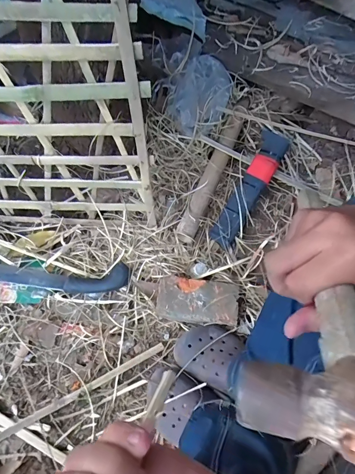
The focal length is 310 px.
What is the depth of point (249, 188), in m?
0.740
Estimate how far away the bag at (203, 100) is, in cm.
86.0
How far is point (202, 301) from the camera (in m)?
0.635
